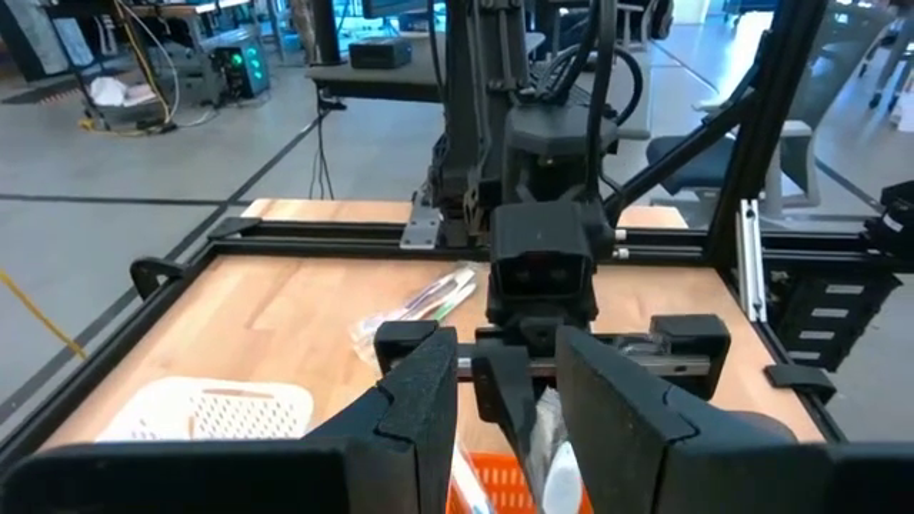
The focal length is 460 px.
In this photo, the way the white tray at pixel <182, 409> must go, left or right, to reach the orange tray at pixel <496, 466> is right.
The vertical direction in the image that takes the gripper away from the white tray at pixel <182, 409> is up.
